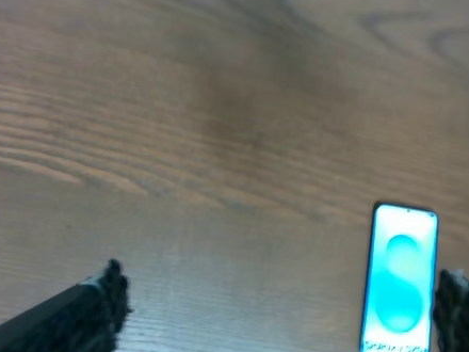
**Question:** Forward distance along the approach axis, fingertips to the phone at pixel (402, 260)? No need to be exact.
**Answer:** 9 inches.

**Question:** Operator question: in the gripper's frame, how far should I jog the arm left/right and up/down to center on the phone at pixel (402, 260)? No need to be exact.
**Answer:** 5 inches to the right / 7 inches down.

